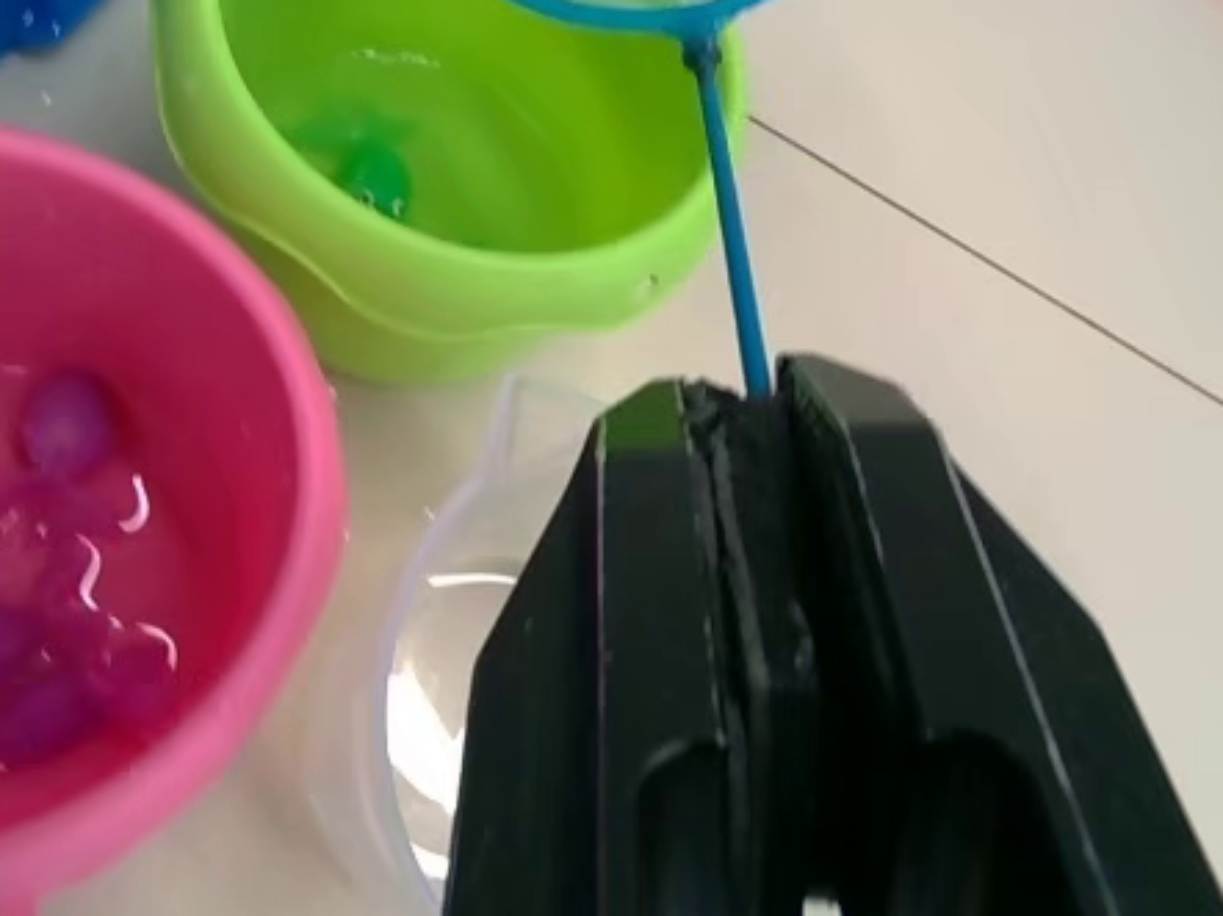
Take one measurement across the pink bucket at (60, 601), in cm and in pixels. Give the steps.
Actual size ≈ 10.7 cm
Opposite edges: (60, 148), (60, 889)
Size in pixels = 889 - 148 = 741 px
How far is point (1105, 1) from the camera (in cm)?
44.2
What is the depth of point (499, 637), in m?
0.066
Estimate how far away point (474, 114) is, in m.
0.275
